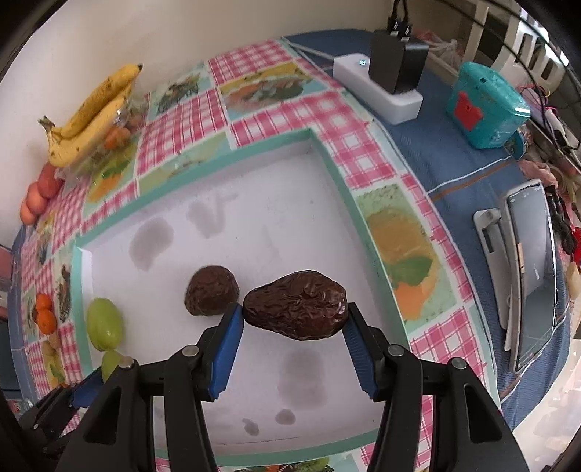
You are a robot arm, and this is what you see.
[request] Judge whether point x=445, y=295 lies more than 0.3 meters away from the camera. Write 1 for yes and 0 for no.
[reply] 0
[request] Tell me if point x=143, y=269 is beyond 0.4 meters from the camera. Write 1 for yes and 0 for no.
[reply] 0
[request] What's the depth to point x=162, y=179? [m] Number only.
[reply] 0.202
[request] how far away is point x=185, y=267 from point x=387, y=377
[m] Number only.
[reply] 0.164
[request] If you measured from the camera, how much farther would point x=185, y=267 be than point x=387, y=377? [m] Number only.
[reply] 0.110
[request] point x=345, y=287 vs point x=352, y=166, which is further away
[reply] point x=352, y=166
